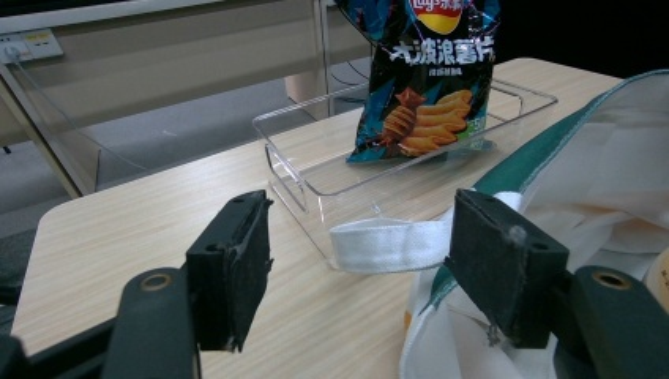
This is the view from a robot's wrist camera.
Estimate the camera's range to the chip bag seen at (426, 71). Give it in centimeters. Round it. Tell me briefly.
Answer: About 30 centimetres from the camera.
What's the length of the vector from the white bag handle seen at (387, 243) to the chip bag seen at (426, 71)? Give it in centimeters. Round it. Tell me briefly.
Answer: Somewhere around 20 centimetres.
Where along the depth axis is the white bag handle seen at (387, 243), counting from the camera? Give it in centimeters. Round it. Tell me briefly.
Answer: About 17 centimetres from the camera.
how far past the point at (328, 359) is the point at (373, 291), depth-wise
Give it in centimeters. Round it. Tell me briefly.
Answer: Looks like 4 centimetres.
